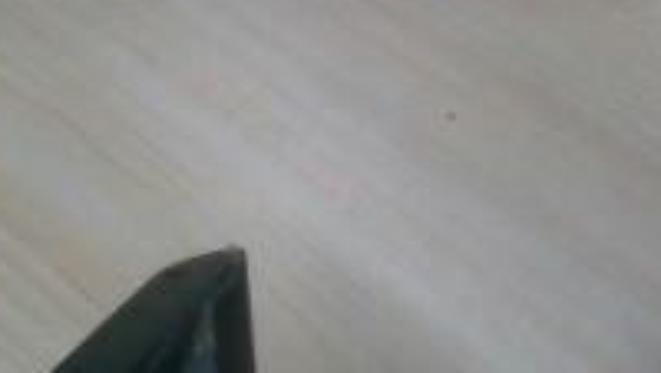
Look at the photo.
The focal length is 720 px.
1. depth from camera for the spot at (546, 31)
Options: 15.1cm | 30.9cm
15.1cm
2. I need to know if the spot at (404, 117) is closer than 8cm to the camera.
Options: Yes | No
No
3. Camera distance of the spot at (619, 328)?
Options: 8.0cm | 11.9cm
11.9cm
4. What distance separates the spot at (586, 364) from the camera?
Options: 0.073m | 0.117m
0.117m
